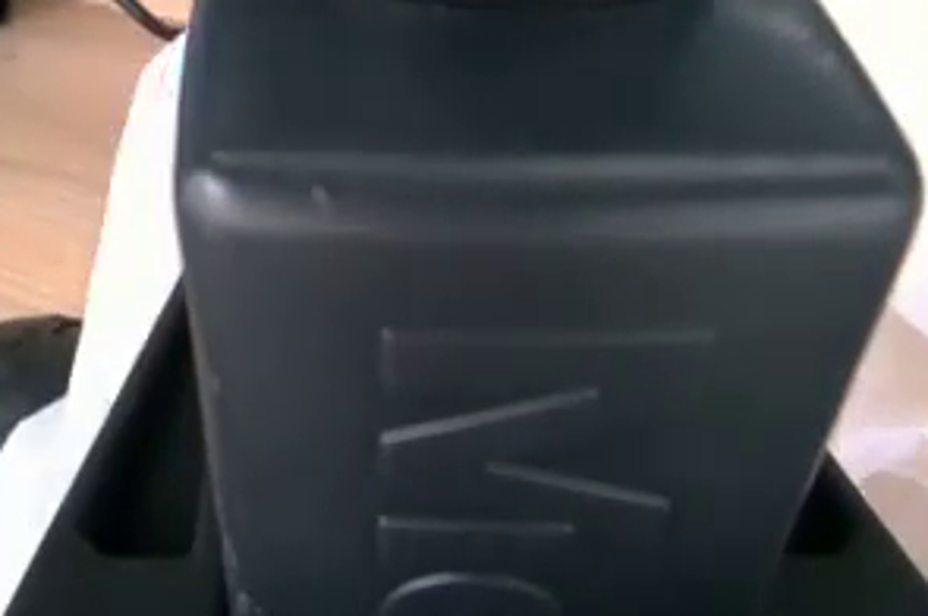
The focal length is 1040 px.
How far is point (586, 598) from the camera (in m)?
0.066
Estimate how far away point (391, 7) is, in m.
0.058
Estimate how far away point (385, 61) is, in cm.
5.4
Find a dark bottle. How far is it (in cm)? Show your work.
Pixel: (555, 183)
Opposite edges: (180, 229), (910, 229)
Size in pixels = 910 − 180 = 730 px
True size ≈ 3.5 cm
Depth = focal length × true size ÷ size in pixels = 1040 × 3.5 ÷ 730 = 5.0 cm
